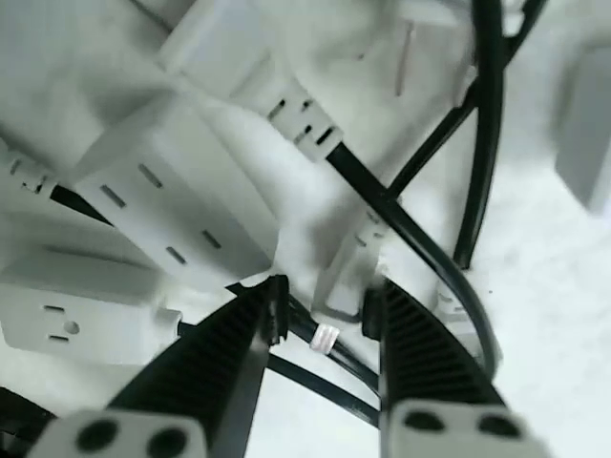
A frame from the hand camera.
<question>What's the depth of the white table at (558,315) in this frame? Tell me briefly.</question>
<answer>Close to 5.4 inches.</answer>
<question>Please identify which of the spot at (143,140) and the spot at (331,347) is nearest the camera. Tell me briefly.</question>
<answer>The nearer one is the spot at (143,140).</answer>
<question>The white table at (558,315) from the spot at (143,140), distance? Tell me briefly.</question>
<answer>About 5.1 inches, straight-line.</answer>
